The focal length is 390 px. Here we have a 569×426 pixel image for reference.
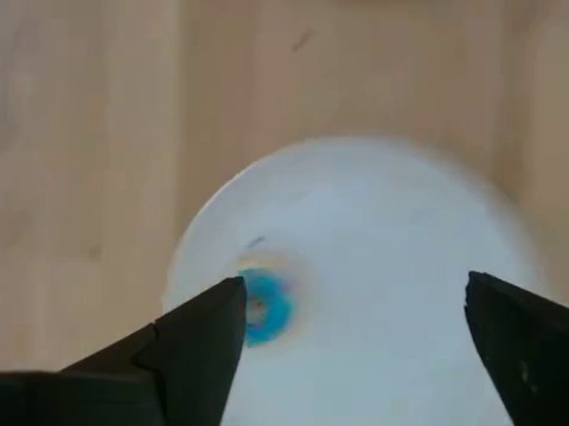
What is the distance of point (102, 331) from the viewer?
0.825 feet

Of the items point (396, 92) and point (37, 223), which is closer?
point (396, 92)

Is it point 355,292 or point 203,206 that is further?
point 203,206

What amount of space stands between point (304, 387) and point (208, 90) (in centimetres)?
18.2

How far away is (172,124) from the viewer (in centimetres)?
23.7

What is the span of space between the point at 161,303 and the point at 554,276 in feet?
0.744

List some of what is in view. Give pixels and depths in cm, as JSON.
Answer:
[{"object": "mini blue donut", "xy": [263, 304], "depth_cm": 21.9}]

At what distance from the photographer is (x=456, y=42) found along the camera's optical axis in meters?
0.201

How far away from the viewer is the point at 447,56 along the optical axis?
0.664 feet

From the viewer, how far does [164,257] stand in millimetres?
241

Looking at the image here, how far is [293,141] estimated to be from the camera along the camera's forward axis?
0.727 ft

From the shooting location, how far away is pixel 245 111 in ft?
0.745

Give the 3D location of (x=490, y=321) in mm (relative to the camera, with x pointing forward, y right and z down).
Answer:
(88, 49, 26)

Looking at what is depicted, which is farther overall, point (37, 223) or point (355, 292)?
point (37, 223)

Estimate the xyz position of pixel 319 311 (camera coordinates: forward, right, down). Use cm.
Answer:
(21.7, 2.0, 5.6)

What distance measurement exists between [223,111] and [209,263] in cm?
8.9

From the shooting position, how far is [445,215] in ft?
0.645

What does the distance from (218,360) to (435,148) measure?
0.554ft
